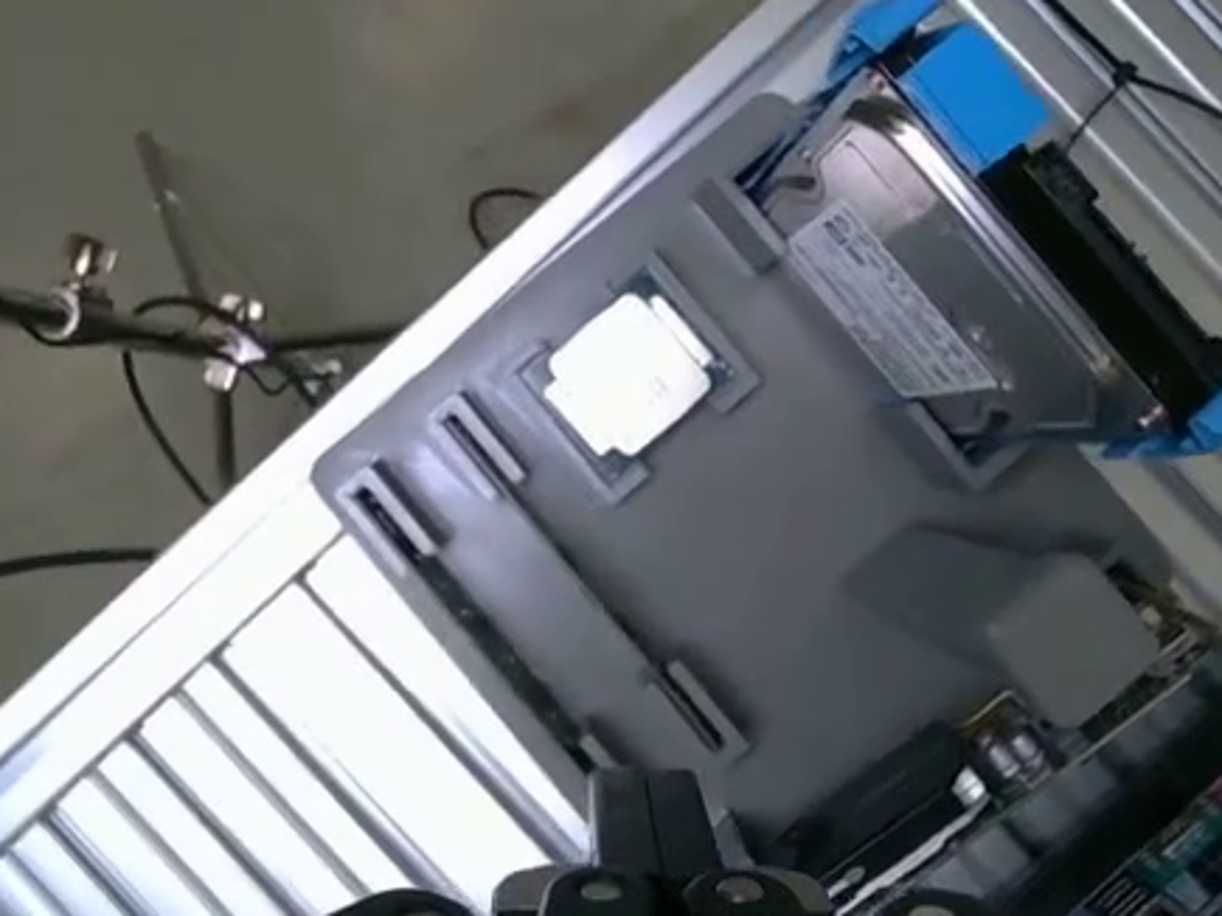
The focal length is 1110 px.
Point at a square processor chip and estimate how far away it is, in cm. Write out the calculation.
Pixel: (630, 380)
Opposite edges: (569, 429), (690, 320)
Span in pixels = sqrt((690 - 569)**2 + (429 - 320)**2) = 163 px
Actual span ~ 5.3 cm
Distance from the camera = focal length * actual span / span in pixels = 1110 * 5.3 / 163 = 36.1 cm
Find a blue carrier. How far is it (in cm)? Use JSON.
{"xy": [967, 80], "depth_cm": 22.2}
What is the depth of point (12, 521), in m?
1.220
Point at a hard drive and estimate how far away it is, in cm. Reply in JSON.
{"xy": [928, 290], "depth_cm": 27.1}
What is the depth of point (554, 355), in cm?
35.8
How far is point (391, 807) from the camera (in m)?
0.375
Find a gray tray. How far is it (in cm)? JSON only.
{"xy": [841, 521], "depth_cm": 36.9}
